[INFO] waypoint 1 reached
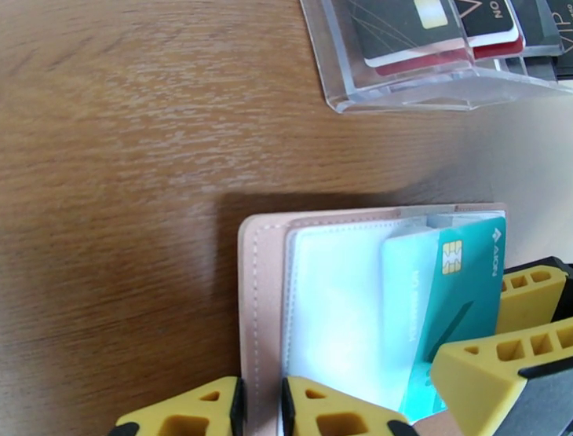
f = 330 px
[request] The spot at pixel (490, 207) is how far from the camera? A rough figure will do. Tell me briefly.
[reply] It's roughly 145mm from the lens.
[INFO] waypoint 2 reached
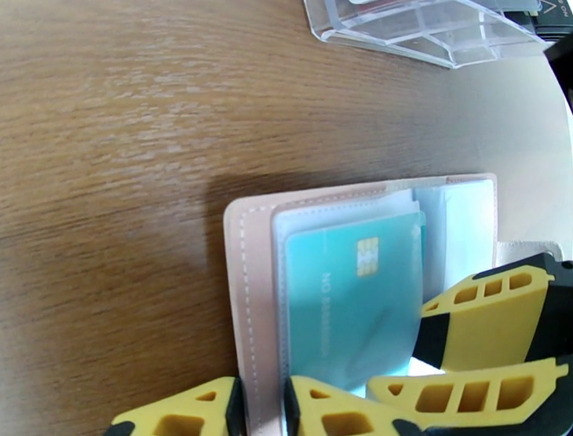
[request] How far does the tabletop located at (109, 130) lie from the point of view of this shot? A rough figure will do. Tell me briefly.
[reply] I'd say 67mm.
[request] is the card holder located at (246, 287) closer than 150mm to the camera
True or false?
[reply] true
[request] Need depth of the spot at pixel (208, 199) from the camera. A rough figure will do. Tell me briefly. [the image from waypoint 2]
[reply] About 81mm.
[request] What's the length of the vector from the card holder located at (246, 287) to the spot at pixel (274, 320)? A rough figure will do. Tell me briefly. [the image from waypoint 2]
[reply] I'd say 12mm.
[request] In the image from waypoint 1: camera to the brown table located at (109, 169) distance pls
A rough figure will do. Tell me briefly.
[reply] 70mm from the camera.
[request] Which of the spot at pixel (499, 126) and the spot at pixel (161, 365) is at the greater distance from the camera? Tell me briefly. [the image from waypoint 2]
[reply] The spot at pixel (499, 126) is the farther one.
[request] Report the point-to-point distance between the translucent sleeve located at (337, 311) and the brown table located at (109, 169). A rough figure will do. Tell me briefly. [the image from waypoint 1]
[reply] I'd say 74mm.
